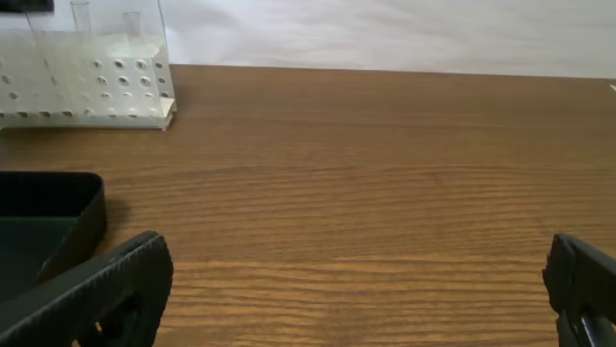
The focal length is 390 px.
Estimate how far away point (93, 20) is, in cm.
55.1
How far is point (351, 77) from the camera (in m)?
0.606
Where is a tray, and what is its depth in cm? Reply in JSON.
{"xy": [40, 206], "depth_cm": 30.9}
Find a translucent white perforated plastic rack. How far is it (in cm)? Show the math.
Pixel: (80, 79)
Edge pixels: (76, 31), (77, 126)
Apparent span = √((77 − 76)² + (126 − 31)²) = 95 px
Real span ≈ 10.4 cm
Depth = focal length × real span / apparent span = 390 × 10.4 / 95 = 42.7 cm
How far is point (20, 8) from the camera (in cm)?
29.3
